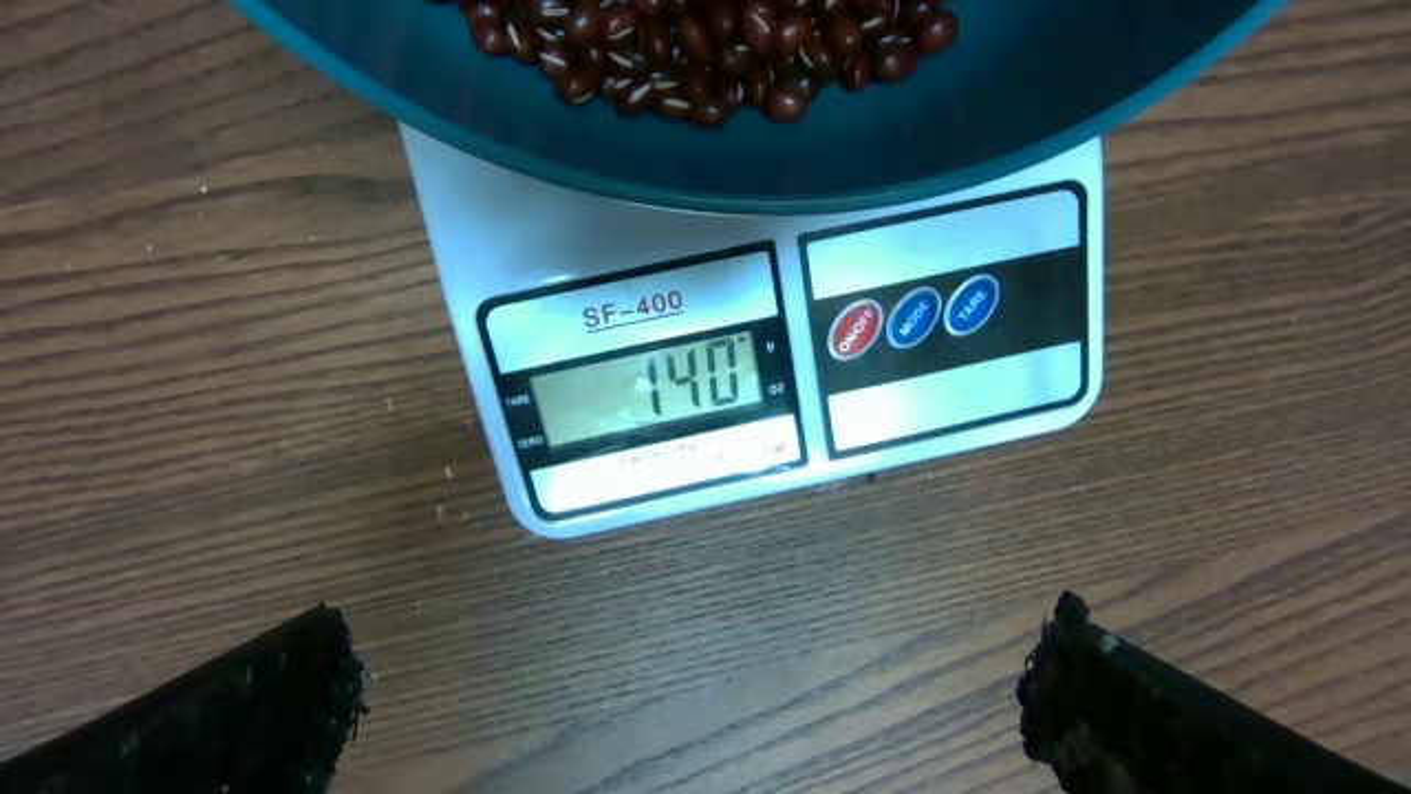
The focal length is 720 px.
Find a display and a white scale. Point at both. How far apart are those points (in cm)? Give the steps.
Display: at (684, 382), depth ~ 17.1 cm
White scale: at (722, 360), depth ~ 17.1 cm
Offset across the image ~ 1.0 cm
Depth offset = 17.1 - 17.1 = 0.0 cm
Total distance = sqrt(offset across the image**2 + depth offset**2) = sqrt(1.0**2 + 0.0**2) = 1.0 cm
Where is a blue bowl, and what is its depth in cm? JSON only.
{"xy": [1054, 67], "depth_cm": 10.5}
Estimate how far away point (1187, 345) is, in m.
0.20
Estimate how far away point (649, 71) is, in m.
0.13
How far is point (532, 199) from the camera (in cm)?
15.6
